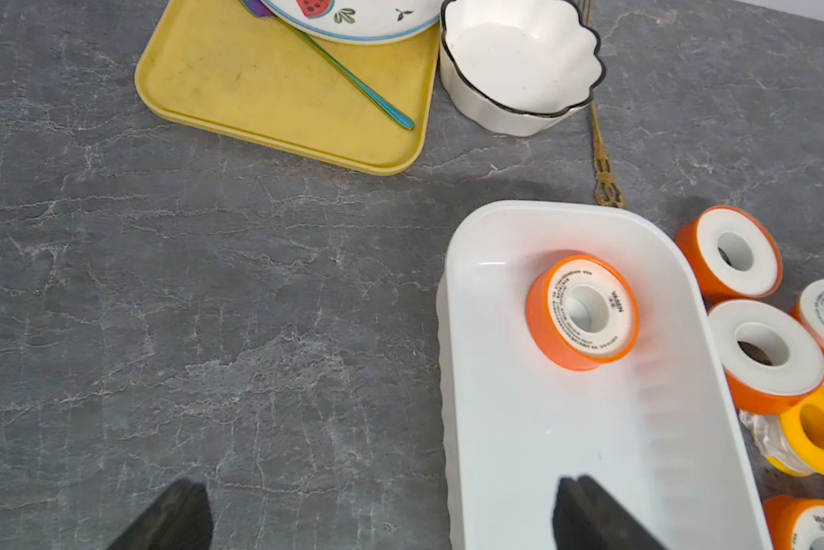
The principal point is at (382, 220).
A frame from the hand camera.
- What is the position of the orange-flanged white sealing tape spool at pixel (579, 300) in centimeters, measured from the camera along the axes x right, y down, z forward?
= (14.1, 4.7, 33.5)
